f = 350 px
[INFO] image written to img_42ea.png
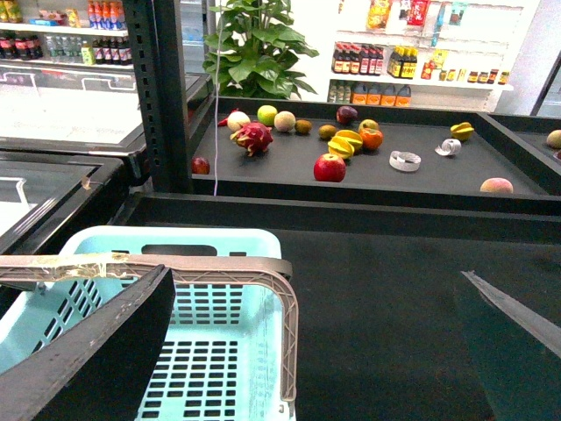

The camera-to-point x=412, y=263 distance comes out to seventy-eight centimetres.
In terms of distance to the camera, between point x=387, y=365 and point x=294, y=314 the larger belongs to point x=387, y=365.
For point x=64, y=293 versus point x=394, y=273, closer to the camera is point x=64, y=293.
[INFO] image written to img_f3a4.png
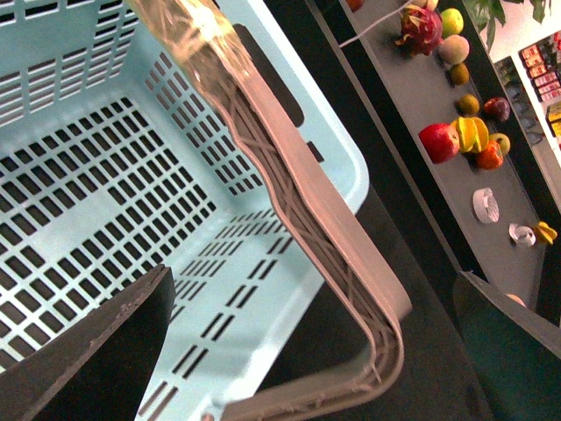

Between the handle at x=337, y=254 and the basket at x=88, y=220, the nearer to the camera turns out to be the handle.
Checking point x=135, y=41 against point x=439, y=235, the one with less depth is point x=135, y=41.
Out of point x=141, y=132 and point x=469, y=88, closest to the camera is point x=141, y=132.
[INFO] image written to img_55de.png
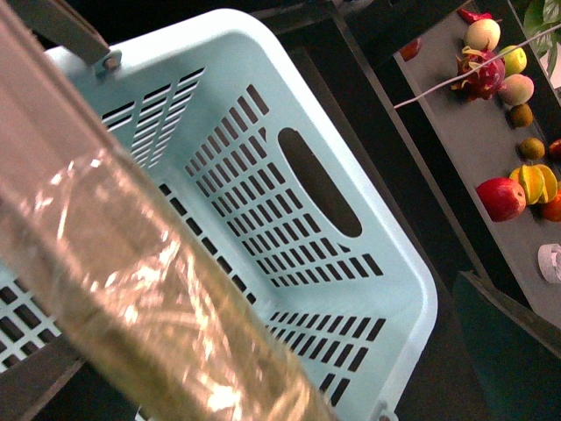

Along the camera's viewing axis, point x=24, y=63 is six centimetres out.
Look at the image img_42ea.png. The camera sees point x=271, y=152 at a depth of one hundred twenty-four centimetres.
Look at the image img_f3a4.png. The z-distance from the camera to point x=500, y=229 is one hundred nine centimetres.
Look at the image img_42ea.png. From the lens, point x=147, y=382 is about nine centimetres away.
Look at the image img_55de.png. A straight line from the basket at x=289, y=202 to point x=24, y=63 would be twenty-six centimetres long.
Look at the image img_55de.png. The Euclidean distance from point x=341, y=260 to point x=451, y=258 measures thirty-seven centimetres.
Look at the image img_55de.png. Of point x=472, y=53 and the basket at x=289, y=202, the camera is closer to the basket at x=289, y=202.
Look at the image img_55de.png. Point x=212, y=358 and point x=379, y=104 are fifty-five centimetres apart.
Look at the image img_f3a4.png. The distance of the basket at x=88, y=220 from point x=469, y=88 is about one hundred twenty-five centimetres.
